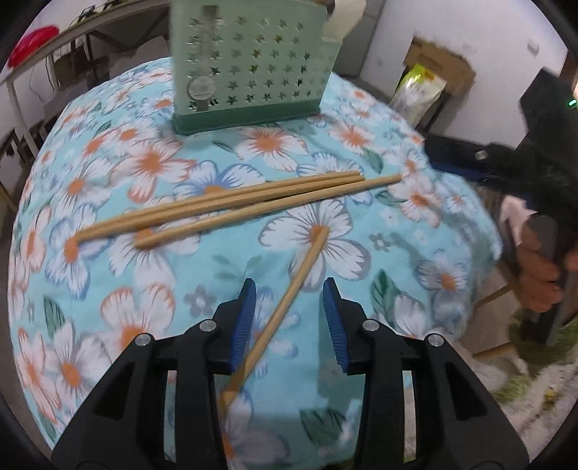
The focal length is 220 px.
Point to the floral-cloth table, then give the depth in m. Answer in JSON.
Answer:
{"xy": [415, 231], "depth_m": 0.170}

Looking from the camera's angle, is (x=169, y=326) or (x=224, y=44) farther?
(x=224, y=44)

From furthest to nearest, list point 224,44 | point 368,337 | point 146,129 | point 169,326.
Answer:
1. point 146,129
2. point 224,44
3. point 169,326
4. point 368,337

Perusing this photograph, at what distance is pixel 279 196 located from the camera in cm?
15.9

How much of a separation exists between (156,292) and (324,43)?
25.8 centimetres

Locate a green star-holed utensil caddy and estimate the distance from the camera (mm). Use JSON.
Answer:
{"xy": [249, 68], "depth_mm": 160}

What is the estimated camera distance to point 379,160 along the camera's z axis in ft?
0.706

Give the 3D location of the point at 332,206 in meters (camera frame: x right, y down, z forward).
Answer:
(0.032, -0.018, 0.164)

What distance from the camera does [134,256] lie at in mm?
113

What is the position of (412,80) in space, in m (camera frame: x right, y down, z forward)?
(0.821, -1.003, 1.063)

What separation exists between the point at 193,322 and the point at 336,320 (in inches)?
2.92

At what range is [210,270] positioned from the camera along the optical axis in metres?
0.121

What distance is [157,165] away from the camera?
0.150 metres

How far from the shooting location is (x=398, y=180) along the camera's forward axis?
0.202 m

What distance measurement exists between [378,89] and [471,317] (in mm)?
2379

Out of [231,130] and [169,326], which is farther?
[231,130]

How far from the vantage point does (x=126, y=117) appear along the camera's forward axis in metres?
0.178

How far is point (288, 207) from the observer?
155 mm

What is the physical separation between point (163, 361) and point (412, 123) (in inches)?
63.37
